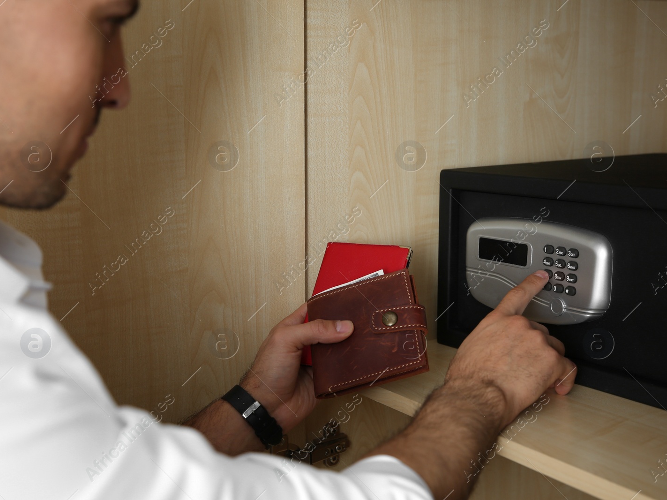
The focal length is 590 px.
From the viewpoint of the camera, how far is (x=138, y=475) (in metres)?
0.40

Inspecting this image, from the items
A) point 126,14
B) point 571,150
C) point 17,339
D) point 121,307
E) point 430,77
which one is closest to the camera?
point 17,339

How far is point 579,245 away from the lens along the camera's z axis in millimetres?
708

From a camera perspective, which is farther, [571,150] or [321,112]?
[571,150]

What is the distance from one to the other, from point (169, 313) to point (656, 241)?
0.57 metres

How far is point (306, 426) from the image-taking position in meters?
0.87

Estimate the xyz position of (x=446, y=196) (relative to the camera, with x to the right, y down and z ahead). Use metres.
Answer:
(0.16, -0.08, 0.85)

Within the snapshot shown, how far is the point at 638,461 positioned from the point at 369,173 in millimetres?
475

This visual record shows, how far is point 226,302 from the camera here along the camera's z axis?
2.52ft

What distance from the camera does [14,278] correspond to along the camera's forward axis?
1.39 ft

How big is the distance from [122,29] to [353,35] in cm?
31

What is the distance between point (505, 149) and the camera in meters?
0.97

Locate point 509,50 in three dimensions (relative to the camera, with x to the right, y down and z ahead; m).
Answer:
(0.28, -0.32, 0.95)

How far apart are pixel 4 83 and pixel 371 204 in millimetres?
521

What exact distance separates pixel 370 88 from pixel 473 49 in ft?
0.66

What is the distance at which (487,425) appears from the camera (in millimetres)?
578

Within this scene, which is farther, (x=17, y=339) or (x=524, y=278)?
(x=524, y=278)

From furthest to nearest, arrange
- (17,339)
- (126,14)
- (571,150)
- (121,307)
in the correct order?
(571,150)
(121,307)
(126,14)
(17,339)

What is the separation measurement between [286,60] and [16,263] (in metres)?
0.41

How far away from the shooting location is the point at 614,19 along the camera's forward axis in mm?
1086

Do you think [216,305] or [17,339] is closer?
[17,339]

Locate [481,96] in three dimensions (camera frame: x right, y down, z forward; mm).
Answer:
(230, -239, 930)

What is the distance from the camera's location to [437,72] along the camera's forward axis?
879 mm
